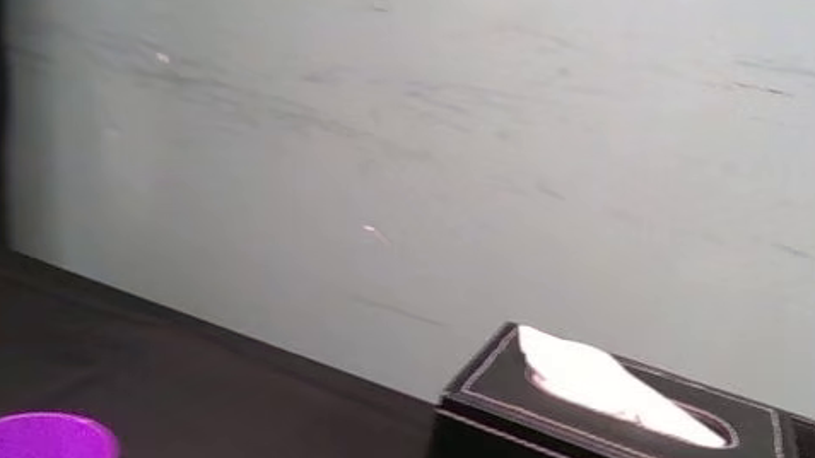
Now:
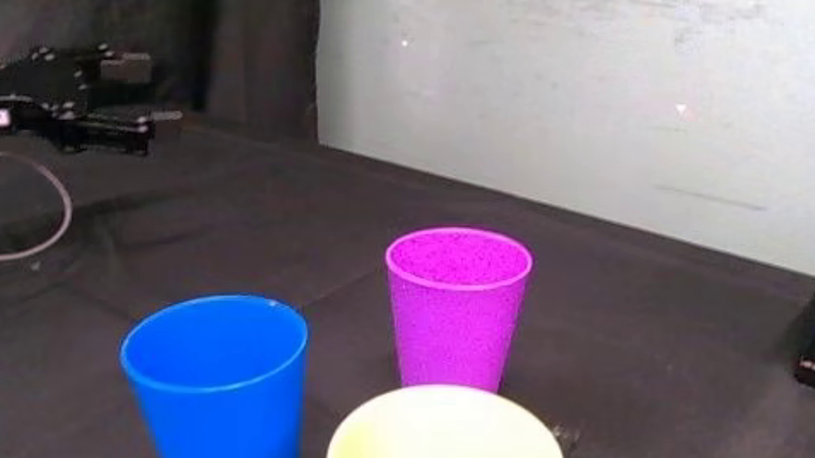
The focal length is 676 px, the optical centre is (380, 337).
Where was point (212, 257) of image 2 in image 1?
out of view
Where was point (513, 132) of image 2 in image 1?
[222, 234]
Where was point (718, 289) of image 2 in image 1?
[366, 430]
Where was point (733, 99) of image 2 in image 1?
[411, 227]
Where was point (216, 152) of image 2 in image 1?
out of view
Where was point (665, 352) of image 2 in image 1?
out of view
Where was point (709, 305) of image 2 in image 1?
[354, 449]
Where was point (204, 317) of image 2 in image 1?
out of view
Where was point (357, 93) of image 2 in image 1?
[64, 177]
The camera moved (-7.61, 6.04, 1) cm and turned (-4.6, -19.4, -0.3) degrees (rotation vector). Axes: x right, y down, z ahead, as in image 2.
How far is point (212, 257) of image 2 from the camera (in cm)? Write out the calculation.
Same point in image 1: out of view, so can't triangulate
Depth ≈ 48.9 cm
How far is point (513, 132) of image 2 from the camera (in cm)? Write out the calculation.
Same point in image 1: (222, 234)
Lens distortion: small
Without the rotation = (222, 234) rotated by (4.6, 19.4, 0.3) degrees = (454, 180)
Disparity in x = 454 − 513 = -59 px
Pixels from centre = 454 − 380 = 74 px
Depth = (focal length × move right − pixels from centre × move ahead) / disparity = (676 × (-7.61) − 74 × 1) / (-59) = (-5144.36 − 74) / (-59) = -5218.36 / (-59) = 88.4 cm
